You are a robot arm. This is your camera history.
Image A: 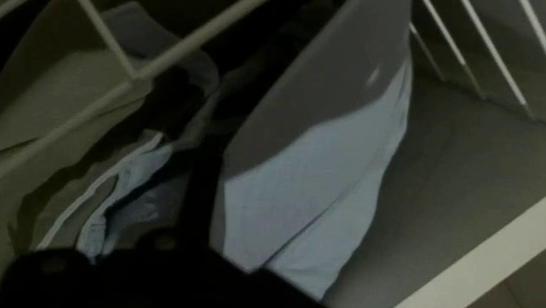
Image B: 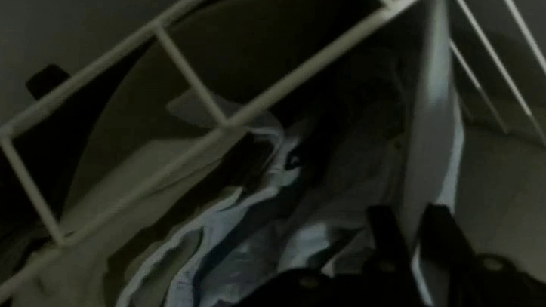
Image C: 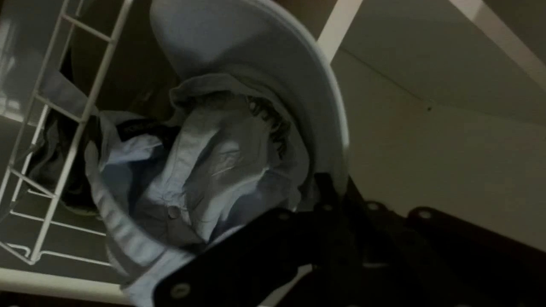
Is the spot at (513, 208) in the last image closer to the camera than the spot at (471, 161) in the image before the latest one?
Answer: No.
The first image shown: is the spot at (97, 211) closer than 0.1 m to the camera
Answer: No.
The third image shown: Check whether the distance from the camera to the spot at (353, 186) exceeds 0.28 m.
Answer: No.
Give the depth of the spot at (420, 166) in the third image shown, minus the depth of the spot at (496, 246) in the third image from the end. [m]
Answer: 0.374 m.
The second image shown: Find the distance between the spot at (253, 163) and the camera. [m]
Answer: Around 0.199 m.
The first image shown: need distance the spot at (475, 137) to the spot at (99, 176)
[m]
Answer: Around 0.161 m.
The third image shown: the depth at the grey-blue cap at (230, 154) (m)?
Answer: Around 0.197 m.
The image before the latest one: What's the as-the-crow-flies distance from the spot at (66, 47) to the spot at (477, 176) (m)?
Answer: Around 0.323 m.
